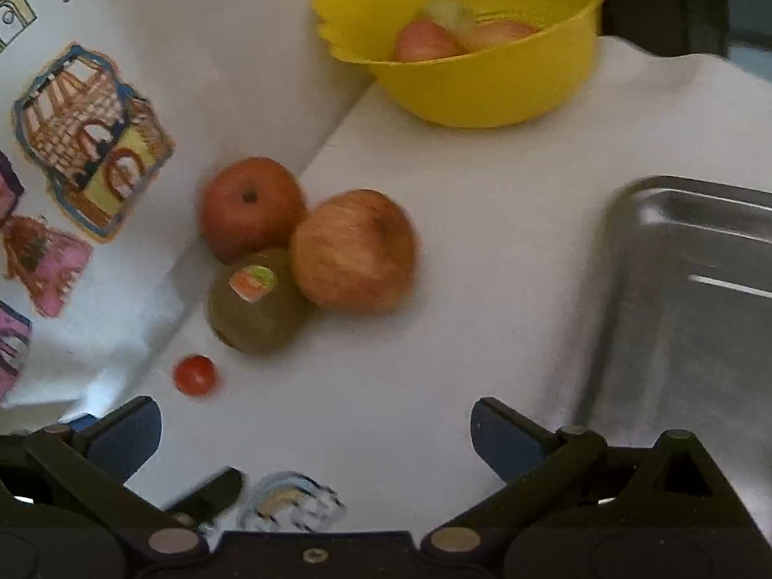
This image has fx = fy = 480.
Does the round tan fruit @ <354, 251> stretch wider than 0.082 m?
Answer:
no
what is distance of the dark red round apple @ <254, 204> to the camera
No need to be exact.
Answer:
Roughly 0.29 m from the viewpoint.
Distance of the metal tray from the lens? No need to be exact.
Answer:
0.17 m from the camera.
